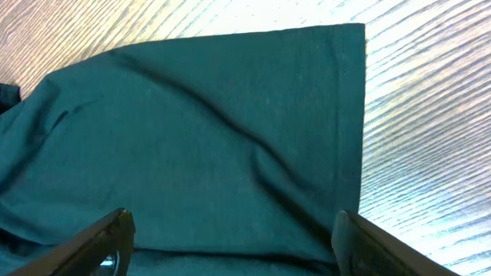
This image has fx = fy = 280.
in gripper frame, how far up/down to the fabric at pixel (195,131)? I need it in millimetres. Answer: Move the gripper 36 mm down.
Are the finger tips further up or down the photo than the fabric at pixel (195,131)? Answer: In the photo, the finger tips appear further down.
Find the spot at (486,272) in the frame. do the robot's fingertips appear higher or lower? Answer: The robot's fingertips are higher in the frame.
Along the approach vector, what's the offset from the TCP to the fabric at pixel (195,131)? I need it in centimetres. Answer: Approximately 14.5 cm.
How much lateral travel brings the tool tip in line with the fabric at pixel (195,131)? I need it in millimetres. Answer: Close to 34 mm left.
